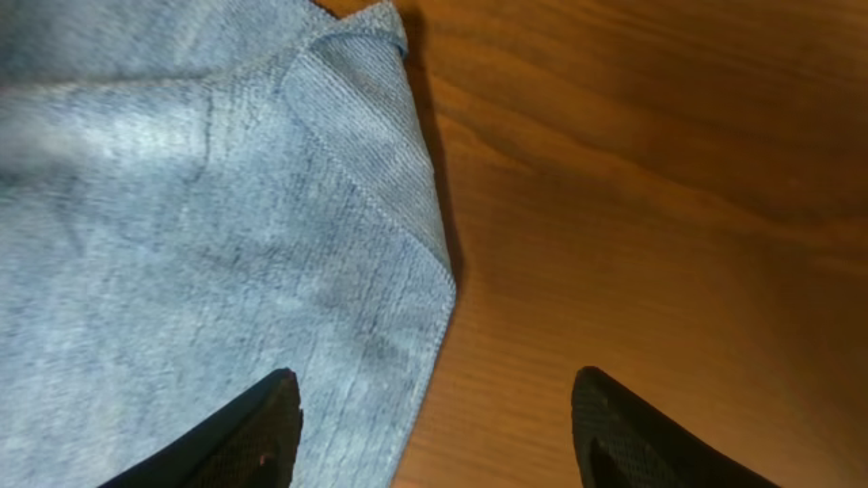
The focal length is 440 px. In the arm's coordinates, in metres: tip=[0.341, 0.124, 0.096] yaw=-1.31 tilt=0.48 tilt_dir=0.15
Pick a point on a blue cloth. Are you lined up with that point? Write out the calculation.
Blue cloth: at (224, 250)
Where the gripper would land: (418, 332)
Gap right in the image: about -0.087 m
Gap up in the image: about 0.037 m
Image right, in the arm's axes = (cos(yaw), sin(yaw)) = (cos(-1.31), sin(-1.31)) = (0.258, -0.966)
Image up, in the arm's axes = (-sin(yaw), cos(yaw)) = (0.966, 0.258)
Move = gap right * image right + gap up * image up = -0.087 * (0.258, -0.966) + 0.037 * (0.966, 0.258) = (0.013, 0.094) m
Goal = tip + move = (0.341, 0.124) + (0.013, 0.094) = (0.354, 0.218) m
Distance to move = sqrt(0.013^2 + 0.094^2) = 0.095 m
Lined up (within 0.02 m)? 0.095 >= 0.02, so no
